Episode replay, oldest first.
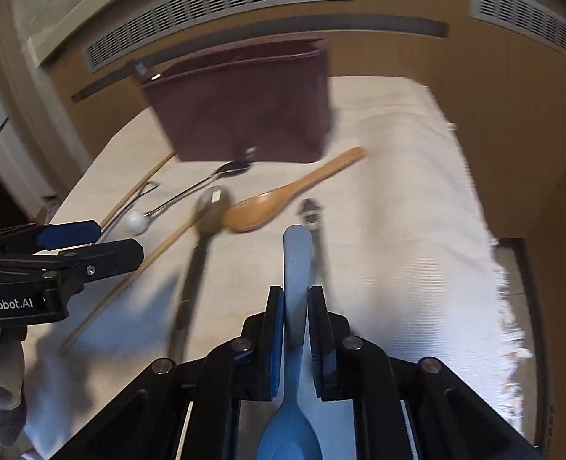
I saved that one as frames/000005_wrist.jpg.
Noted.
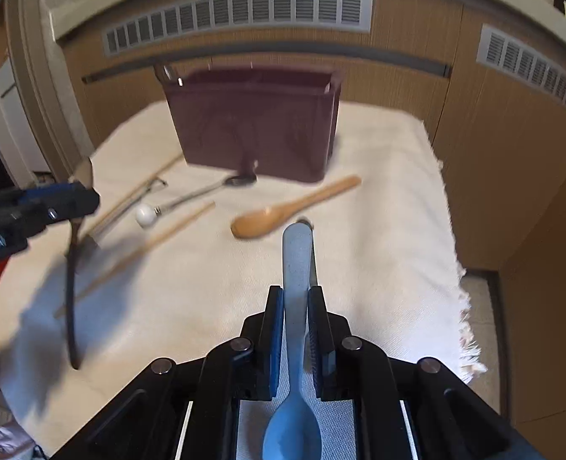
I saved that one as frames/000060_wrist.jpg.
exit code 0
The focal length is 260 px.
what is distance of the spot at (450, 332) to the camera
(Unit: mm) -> 152
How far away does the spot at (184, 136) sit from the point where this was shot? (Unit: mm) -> 271
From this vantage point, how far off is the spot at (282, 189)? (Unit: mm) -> 264
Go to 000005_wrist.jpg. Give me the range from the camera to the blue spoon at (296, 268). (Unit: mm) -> 131
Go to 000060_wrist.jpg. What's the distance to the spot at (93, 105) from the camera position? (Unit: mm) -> 526
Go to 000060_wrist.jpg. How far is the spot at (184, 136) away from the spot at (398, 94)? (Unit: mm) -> 353
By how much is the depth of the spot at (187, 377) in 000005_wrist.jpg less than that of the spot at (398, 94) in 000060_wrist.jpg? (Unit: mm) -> 303
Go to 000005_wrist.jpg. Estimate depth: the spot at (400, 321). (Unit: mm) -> 128
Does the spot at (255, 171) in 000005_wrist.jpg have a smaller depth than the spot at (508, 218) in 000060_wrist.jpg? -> Yes
